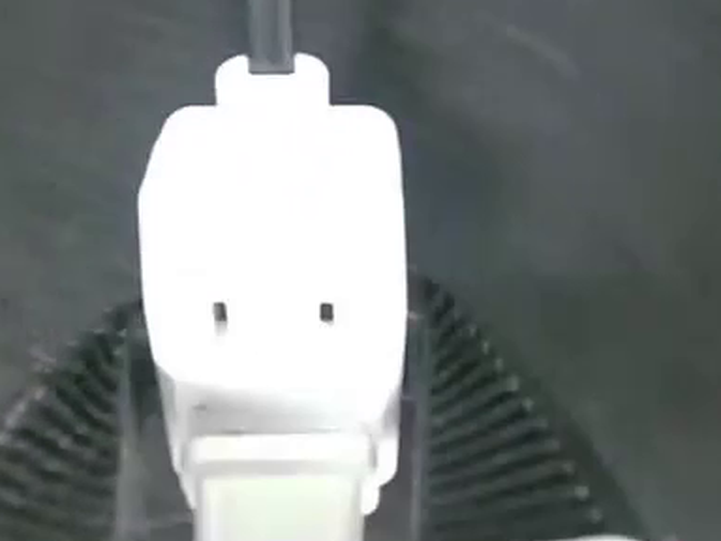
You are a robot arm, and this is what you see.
In camera coordinates, the spot at (194, 239) has a depth of 4 in.
Taking the spot at (423, 124) as the reference, the spot at (21, 369) is farther away by 1 in.
Measured point to point, the spot at (194, 239) and the spot at (530, 320) are 2 in apart.
The additional distance from the camera to the spot at (530, 320), beyond the spot at (2, 46), is 1 in.
The 3D distance between the spot at (2, 46) and the spot at (21, 369) comes to 2 in.
